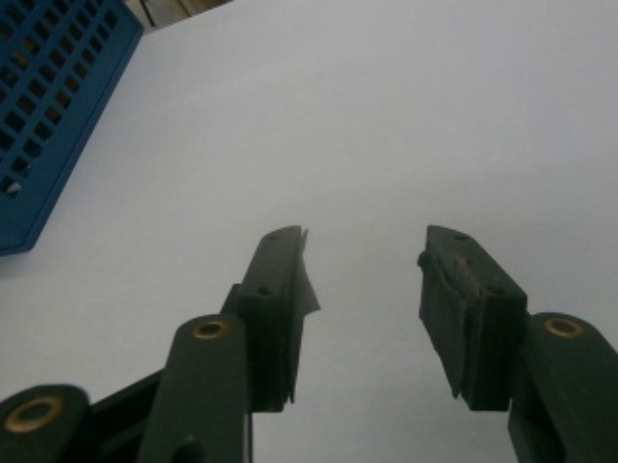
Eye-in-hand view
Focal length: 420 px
Prompt: Depth difference? the rack at 14,116 vs. point 236,190.
Response: 5.7 cm

Prompt: distance camera point 232,240
Response: 21.9 cm

Prompt: How far away does point 149,62 sit from the point where this was shot?
Response: 37.9 cm

Prompt: Which one is deeper in the image, point 4,272 or point 450,242?
Response: point 4,272

